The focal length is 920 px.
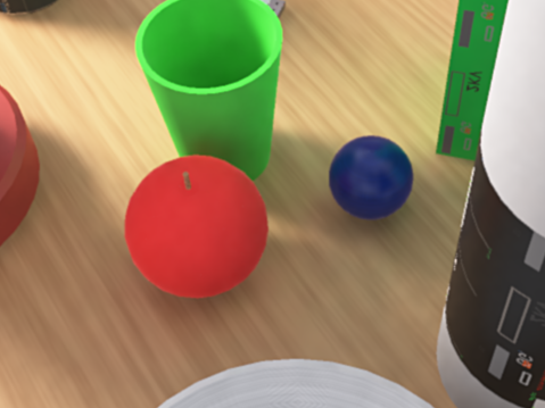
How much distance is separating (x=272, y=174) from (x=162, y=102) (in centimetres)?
8.5

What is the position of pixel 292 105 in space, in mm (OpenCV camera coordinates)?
(12, -56, 526)

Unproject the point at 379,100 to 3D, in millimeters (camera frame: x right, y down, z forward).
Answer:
(61, -59, 525)

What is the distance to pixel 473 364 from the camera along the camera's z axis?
37.5 centimetres

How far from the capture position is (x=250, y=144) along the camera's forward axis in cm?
46.4

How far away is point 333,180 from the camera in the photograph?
18.01 inches

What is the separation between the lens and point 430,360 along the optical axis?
43.0 cm

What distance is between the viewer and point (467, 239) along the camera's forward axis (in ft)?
1.108

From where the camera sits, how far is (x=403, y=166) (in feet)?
1.482

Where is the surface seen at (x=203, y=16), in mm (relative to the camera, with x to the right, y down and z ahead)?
(-35, -95, 465)

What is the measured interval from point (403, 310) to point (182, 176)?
12.5cm

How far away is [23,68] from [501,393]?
1.121ft

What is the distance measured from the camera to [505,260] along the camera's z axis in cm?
30.9

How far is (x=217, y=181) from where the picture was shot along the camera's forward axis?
0.420m

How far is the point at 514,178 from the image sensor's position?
280 millimetres
